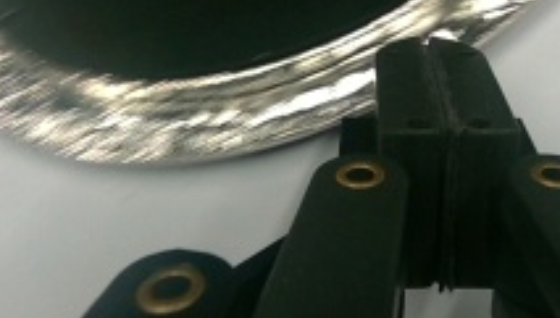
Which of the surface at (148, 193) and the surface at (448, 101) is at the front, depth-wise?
the surface at (448, 101)
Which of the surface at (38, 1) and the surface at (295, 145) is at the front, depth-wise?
the surface at (295, 145)
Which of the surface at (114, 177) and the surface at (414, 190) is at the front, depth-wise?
the surface at (414, 190)
